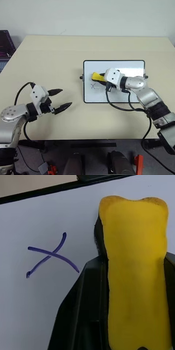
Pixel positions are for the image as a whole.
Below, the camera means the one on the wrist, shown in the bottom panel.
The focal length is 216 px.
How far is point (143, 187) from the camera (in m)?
0.127
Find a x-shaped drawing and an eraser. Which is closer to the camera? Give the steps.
X-shaped drawing: at (52, 255), depth: about 11.3 cm
Eraser: at (136, 276), depth: about 8.8 cm
Depths: 8.8 < 11.3
Closer: eraser
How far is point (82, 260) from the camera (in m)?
0.113
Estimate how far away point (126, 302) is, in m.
0.085
